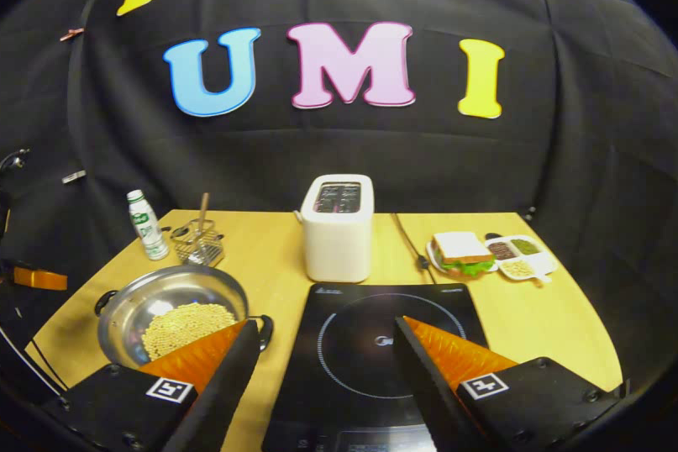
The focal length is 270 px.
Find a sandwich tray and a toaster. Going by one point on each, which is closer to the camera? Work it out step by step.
Sandwich tray: pixel (459, 249), depth ≈ 50.1 cm
Toaster: pixel (337, 226), depth ≈ 45.1 cm
Depths: 45.1 < 50.1
Answer: toaster
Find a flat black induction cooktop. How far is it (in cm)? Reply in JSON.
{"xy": [365, 367], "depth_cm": 28.6}
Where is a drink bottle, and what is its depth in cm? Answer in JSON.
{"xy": [144, 224], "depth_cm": 54.9}
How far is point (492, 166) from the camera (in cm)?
81.9
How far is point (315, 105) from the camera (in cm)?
77.3
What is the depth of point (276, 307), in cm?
46.1
